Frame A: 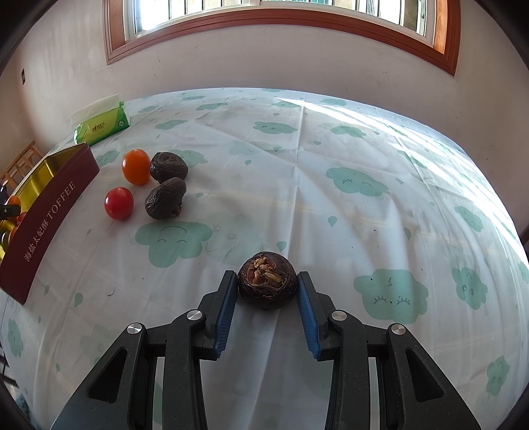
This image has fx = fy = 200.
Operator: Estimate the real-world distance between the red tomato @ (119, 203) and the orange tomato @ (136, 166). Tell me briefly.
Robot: approx 0.048m
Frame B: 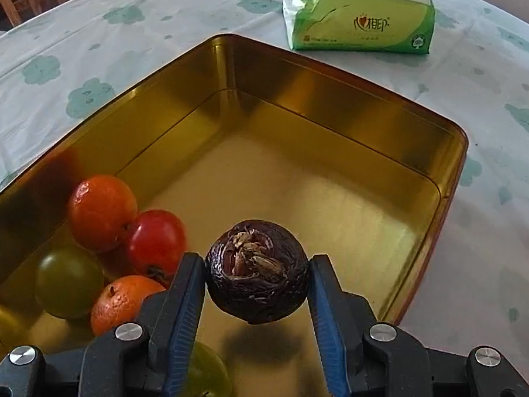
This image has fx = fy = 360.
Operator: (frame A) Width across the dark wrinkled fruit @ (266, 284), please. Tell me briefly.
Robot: It's about 0.033m across.
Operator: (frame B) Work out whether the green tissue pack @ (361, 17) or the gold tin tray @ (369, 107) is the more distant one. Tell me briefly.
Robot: The green tissue pack, it's more distant.
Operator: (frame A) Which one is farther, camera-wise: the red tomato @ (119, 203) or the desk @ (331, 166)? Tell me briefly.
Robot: The desk, by depth.
